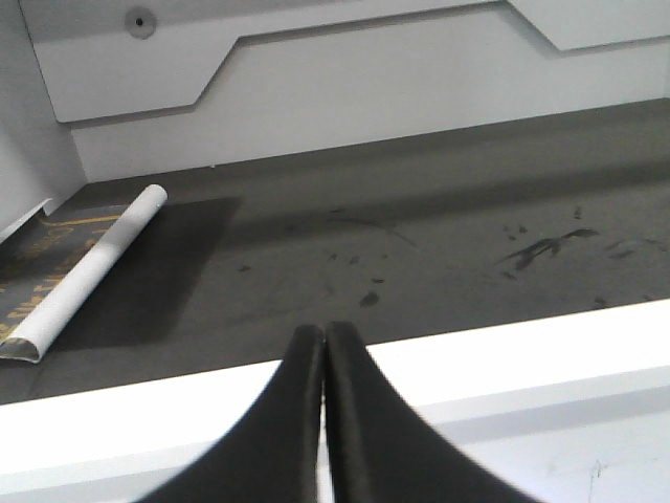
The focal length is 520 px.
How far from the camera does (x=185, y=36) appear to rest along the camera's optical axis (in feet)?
3.083

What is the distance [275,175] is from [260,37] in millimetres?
266

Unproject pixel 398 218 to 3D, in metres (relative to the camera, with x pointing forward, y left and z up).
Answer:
(0.666, -0.099, 0.018)

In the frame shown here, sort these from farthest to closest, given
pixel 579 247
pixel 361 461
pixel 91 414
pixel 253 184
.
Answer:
pixel 253 184 → pixel 579 247 → pixel 91 414 → pixel 361 461

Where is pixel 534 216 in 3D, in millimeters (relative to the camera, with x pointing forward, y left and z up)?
(615, -254, 19)

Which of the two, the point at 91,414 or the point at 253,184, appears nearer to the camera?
the point at 91,414

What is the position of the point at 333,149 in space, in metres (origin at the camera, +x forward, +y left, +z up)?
(1.058, -0.024, 0.172)

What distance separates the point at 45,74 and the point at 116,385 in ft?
2.432

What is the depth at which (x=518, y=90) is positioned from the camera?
1055mm

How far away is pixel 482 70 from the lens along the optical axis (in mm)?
1031

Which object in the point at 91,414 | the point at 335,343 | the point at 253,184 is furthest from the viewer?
the point at 253,184

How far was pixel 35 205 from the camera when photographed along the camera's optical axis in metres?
0.844

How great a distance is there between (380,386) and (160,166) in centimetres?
103.6

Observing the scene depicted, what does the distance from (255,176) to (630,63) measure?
80.1 cm

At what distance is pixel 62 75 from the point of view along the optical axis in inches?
37.05

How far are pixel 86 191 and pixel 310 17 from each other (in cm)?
54.2

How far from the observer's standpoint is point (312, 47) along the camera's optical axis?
38.64 inches

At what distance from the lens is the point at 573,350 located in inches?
14.14

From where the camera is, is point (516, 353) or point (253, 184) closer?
point (516, 353)

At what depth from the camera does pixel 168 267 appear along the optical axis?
2.021ft

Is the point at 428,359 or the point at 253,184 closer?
the point at 428,359

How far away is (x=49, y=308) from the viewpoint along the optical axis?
0.488 meters

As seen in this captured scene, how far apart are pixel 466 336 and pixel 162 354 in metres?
0.256
